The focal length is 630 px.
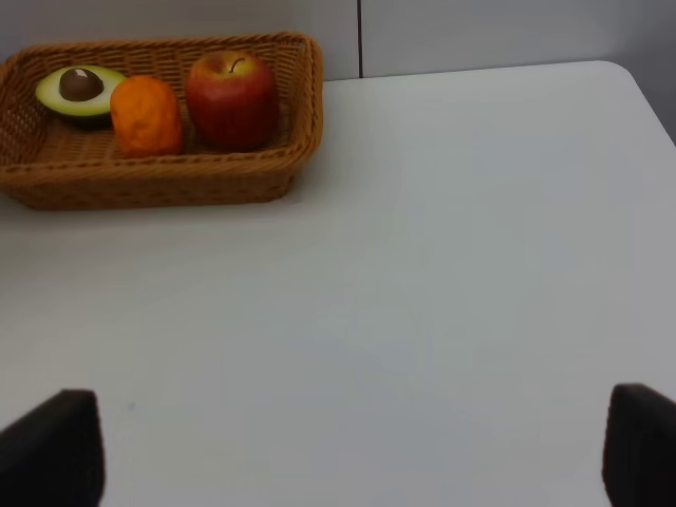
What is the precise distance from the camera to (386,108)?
25.20 inches

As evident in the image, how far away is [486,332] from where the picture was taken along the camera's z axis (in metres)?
0.45

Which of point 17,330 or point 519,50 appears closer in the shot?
point 17,330

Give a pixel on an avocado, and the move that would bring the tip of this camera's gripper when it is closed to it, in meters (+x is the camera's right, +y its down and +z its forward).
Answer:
(76,90), offset (-0.240, -0.182, 0.463)

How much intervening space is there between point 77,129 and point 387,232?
319mm

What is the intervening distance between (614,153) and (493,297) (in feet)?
0.69

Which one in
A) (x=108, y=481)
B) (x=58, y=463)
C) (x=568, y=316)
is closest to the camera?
(x=58, y=463)

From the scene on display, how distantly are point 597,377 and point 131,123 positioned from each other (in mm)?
398

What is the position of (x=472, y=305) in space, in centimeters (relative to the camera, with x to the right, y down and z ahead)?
(9.9, 3.5, 46.2)

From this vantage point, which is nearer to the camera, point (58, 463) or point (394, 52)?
point (58, 463)

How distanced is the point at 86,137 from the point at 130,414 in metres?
0.30

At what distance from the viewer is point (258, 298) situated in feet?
1.57

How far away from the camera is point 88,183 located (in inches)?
19.81

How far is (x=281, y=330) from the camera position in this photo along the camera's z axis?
45.8 cm

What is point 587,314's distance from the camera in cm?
45.2

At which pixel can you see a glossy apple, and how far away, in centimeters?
(233, 100), 53.3 centimeters

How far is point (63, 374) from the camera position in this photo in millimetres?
442

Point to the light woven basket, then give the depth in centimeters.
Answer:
(300, 127), 54.0 centimeters

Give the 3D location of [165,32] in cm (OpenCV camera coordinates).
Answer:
(-16.5, -21.8, 62.1)

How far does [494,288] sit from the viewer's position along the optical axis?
18.59 inches
